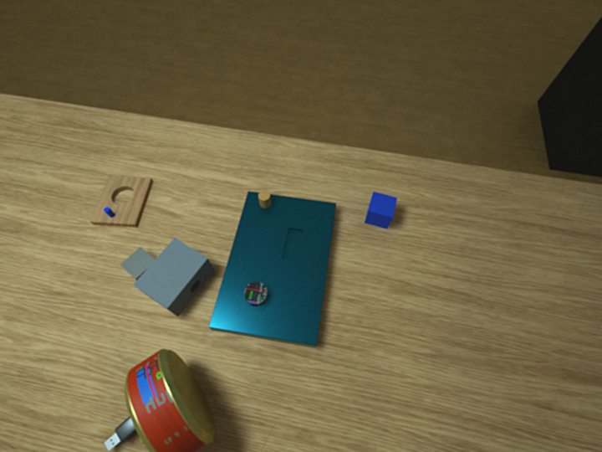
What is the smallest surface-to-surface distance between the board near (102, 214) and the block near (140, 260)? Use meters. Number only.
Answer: 0.036
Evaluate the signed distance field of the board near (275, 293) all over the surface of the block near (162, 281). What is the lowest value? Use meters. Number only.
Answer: 0.015
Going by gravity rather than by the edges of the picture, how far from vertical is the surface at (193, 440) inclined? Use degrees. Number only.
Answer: 33
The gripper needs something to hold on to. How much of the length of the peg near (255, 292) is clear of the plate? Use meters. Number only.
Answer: 0.009
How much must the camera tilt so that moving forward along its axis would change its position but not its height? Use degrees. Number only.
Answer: 62
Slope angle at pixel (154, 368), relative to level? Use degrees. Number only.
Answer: 32
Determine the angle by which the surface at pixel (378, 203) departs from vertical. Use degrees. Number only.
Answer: 90
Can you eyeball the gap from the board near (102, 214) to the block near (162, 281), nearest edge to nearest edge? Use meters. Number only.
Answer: 0.067
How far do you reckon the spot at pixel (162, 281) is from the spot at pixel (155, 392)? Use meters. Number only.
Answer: 0.118
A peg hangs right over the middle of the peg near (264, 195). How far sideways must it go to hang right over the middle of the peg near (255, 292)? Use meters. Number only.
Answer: 0.112
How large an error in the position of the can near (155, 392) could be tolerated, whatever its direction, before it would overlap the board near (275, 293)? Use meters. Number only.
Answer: 0.037
